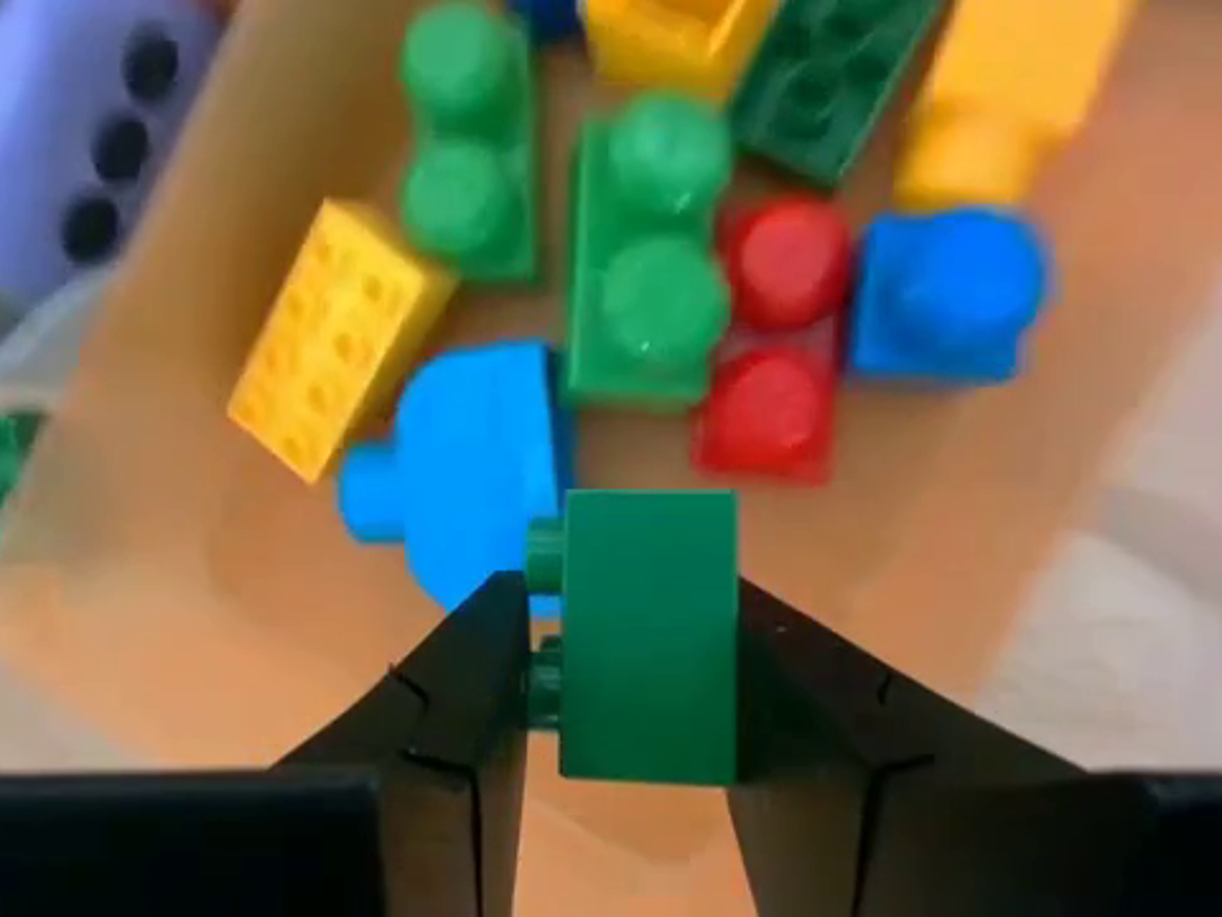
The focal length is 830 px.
In reality, the small green block seen at (647, 296) is 1.2 inches wide.
The object referred to as the small green block seen at (647, 296) is roughly 2.5 inches long.
